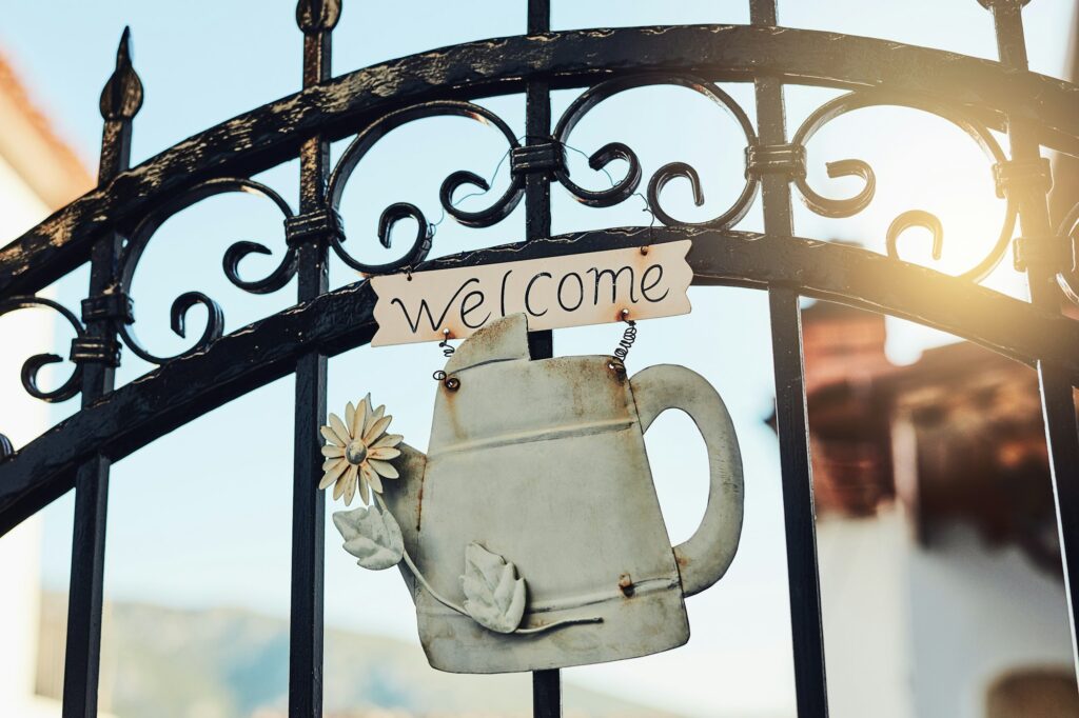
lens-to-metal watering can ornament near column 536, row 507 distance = 903 mm
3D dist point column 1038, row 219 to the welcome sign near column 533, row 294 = 265 mm
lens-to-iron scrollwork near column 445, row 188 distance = 960 mm
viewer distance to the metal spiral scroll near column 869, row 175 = 924 mm
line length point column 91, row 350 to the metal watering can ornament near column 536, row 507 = 282 mm
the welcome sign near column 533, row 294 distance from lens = 939 mm
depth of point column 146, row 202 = 1030 mm
